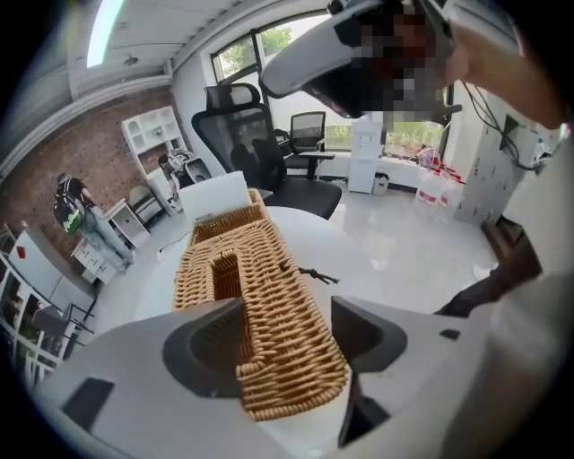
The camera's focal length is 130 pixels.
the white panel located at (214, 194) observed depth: 0.173 m.
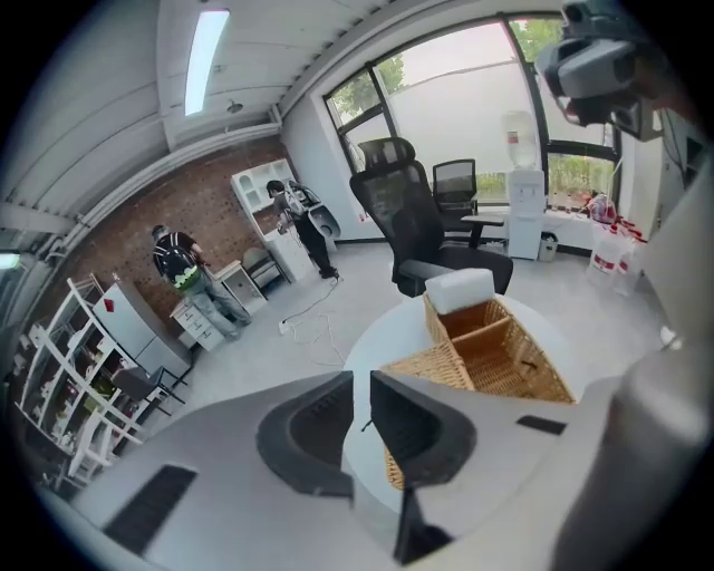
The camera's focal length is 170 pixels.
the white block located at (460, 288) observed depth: 0.255 m.
